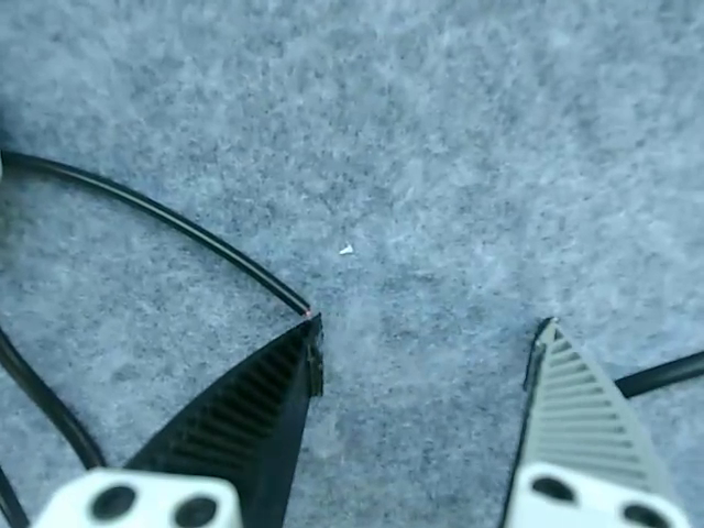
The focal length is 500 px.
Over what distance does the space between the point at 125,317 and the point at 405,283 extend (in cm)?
7.0

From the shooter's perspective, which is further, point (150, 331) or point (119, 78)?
point (150, 331)

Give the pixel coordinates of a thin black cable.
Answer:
(165,215)

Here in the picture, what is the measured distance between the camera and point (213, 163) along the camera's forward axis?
10.8 centimetres

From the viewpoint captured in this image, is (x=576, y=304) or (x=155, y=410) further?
(x=155, y=410)

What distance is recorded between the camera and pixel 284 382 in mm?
105

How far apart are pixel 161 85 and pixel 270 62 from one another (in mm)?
23

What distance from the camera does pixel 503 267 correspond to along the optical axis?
0.374ft

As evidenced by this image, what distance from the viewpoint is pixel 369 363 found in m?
0.13

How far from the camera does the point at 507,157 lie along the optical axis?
0.341 ft

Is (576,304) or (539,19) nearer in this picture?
(539,19)

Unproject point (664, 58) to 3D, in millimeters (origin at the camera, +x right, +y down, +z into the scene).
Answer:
(60, -39, 95)

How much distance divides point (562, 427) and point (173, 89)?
99 millimetres

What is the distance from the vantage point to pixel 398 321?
0.12 m

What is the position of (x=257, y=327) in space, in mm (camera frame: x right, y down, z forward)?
(-24, 16, 124)

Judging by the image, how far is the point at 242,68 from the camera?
100mm

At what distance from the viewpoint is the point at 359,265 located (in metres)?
0.12

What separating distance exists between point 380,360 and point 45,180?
8.8 cm
